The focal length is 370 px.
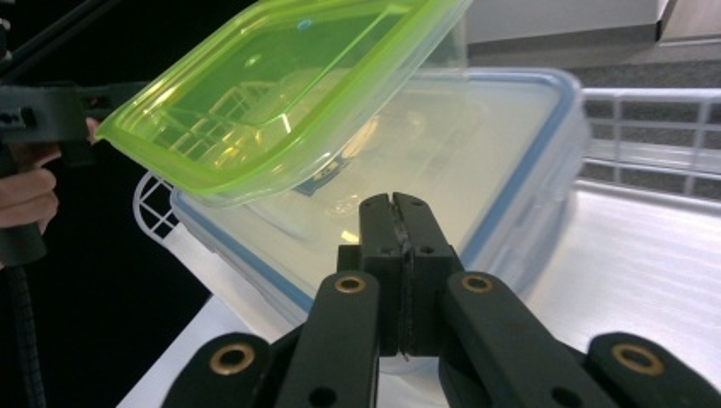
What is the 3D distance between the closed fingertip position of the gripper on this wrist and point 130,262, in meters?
1.143

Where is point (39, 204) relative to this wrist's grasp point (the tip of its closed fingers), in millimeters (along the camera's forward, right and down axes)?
(127, -218, -6)

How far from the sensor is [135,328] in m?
1.095

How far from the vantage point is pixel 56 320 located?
0.947 m

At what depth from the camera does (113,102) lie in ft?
0.802

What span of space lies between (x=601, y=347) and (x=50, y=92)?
21.6 centimetres

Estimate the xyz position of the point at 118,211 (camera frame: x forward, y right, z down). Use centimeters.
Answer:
(97.5, -64.1, 2.2)

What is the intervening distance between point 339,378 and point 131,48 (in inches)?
46.16

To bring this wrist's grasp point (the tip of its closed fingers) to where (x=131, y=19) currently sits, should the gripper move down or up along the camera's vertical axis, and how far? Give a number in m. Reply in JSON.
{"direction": "up", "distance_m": 0.482}

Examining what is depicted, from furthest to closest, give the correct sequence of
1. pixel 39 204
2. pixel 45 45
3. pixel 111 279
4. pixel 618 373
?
pixel 111 279, pixel 45 45, pixel 39 204, pixel 618 373

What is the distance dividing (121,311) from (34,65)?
0.666 meters

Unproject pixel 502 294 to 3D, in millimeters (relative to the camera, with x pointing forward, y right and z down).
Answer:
(69, 26, 17)

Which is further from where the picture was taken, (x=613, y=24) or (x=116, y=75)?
(x=613, y=24)

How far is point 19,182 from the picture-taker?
0.735 feet

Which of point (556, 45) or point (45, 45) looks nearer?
point (45, 45)

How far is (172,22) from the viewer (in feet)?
3.317

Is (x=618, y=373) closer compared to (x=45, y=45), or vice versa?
(x=618, y=373)

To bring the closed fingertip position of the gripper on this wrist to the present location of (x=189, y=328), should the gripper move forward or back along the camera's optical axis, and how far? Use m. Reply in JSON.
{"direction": "forward", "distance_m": 0.433}

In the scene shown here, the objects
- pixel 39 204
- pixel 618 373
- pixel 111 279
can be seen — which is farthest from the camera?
pixel 111 279

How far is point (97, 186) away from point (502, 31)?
62.41 inches

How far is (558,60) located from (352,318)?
174.2 centimetres

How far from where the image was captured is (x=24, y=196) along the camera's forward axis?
22.8cm

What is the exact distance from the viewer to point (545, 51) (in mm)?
1520

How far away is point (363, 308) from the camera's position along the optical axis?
0.066 m

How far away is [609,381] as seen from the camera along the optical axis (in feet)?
0.166

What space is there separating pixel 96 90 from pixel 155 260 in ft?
3.195

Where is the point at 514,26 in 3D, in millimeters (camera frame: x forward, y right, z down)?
(1525, 641, -736)
